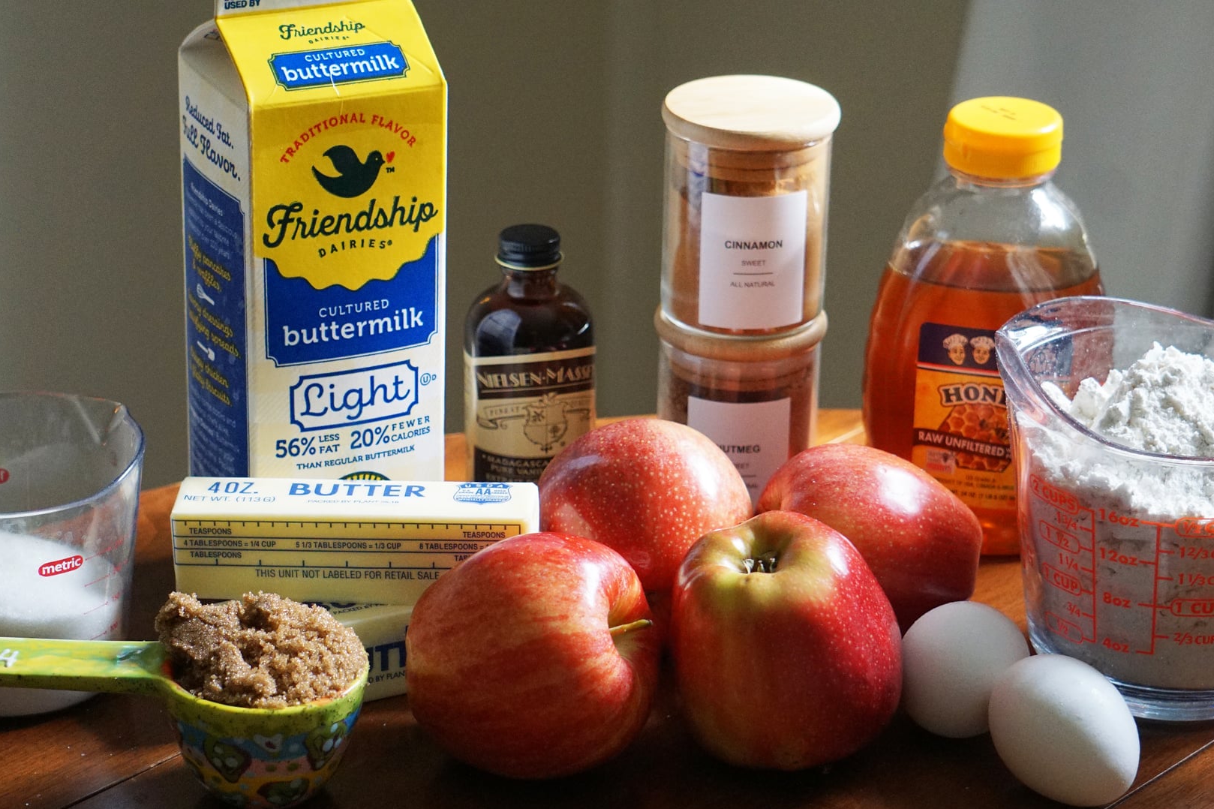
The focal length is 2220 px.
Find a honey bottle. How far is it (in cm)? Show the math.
Pixel: (970, 300)
Edge pixels: (982, 552), (1013, 97)
Apparent size = sqrt((1013 - 982)**2 + (552 - 97)**2) = 456 px
True size ~ 17.1 cm
Depth = focal length * true size / apparent size = 2220 * 17.1 / 456 = 83.2 cm
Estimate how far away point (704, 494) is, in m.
0.768
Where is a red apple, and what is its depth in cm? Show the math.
Pixel: (781, 643)
Edge pixels: (750, 520), (818, 763)
Apparent size = sqrt((818 - 750)**2 + (763 - 520)**2) = 252 px
True size ~ 7.8 cm
Depth = focal length * true size / apparent size = 2220 * 7.8 / 252 = 68.7 cm
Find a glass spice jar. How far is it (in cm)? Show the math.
Pixel: (747, 202)
Edge pixels: (738, 331), (753, 76)
Apparent size = sqrt((753 - 738)**2 + (331 - 76)**2) = 255 px
True size ~ 9.5 cm
Depth = focal length * true size / apparent size = 2220 * 9.5 / 255 = 82.7 cm
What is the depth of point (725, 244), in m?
0.820
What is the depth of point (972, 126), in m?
0.808
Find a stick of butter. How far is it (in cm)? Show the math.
Pixel: (335, 536)
Edge pixels: (175, 545), (535, 523)
Apparent size = sqrt((535 - 175)**2 + (545 - 523)**2) = 361 px
True size ~ 11.9 cm
Depth = focal length * true size / apparent size = 2220 * 11.9 / 361 = 73.2 cm
